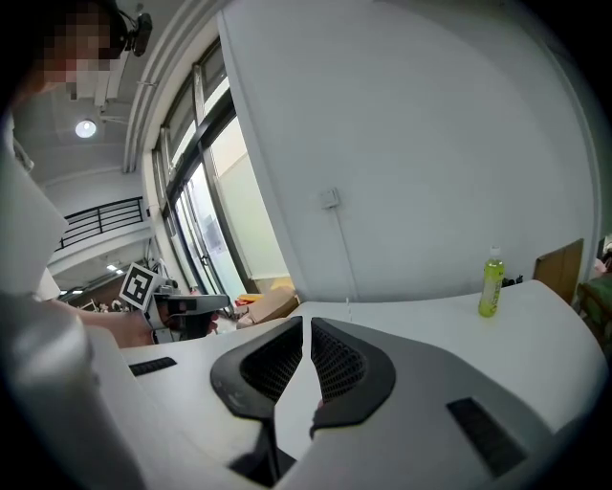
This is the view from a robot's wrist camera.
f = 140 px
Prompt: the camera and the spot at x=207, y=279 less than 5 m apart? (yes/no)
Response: Yes

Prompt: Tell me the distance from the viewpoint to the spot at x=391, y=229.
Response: 0.572 m

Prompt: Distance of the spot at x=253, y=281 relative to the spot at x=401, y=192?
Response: 1.657 m

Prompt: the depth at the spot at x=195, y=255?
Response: 2.198 m

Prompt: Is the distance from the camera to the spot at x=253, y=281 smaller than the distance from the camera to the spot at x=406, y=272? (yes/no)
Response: No

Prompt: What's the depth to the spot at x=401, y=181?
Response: 0.501 m

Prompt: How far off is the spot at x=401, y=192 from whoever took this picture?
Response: 0.515 m

